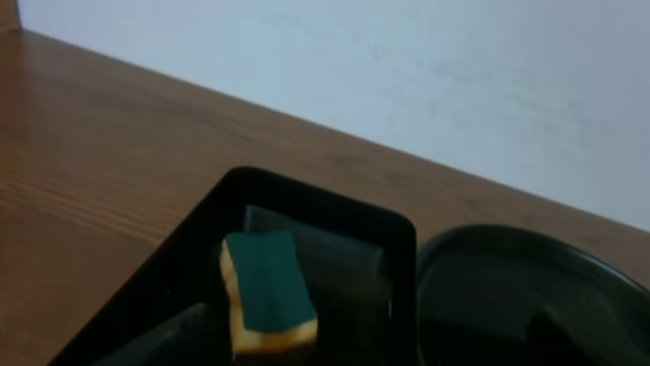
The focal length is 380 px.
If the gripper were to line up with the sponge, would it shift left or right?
Left
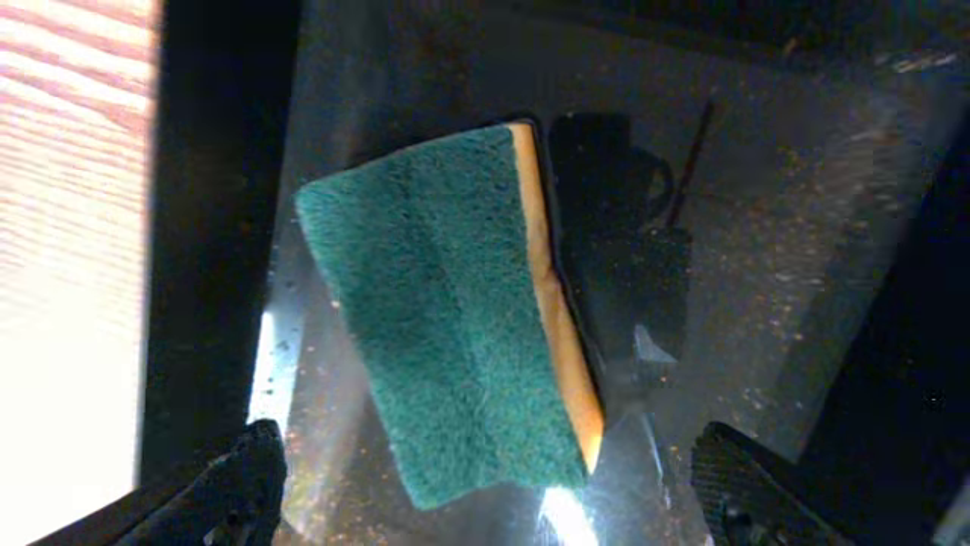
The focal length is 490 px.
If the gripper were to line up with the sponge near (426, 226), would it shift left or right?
Left
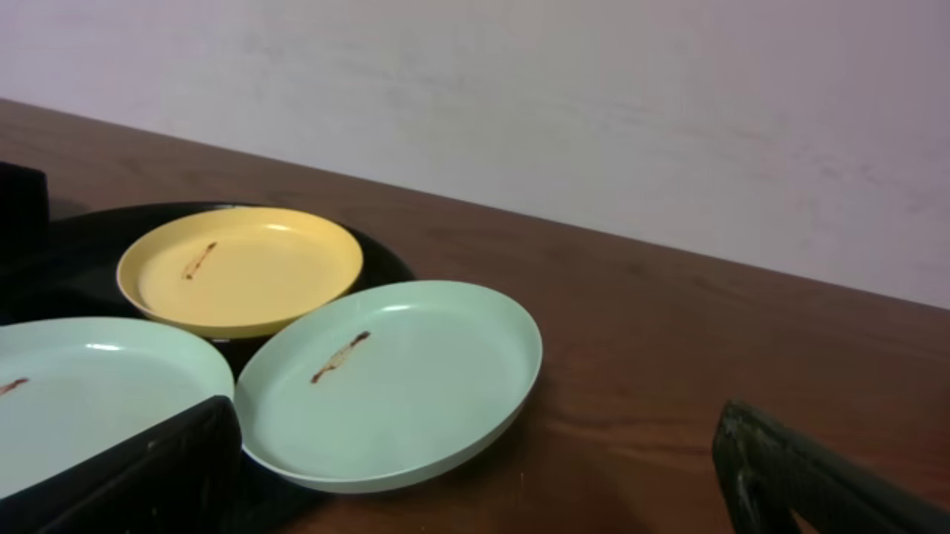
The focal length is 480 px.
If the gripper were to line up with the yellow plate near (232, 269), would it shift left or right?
Left
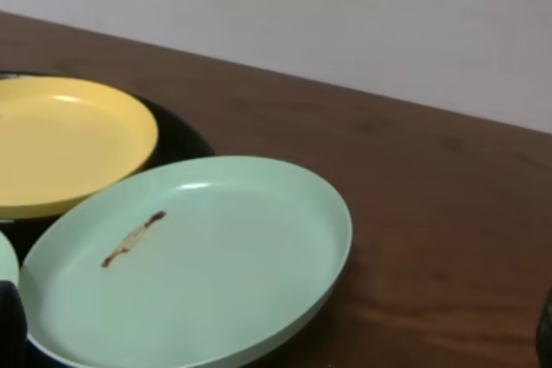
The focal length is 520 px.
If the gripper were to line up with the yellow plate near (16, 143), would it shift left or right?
Left
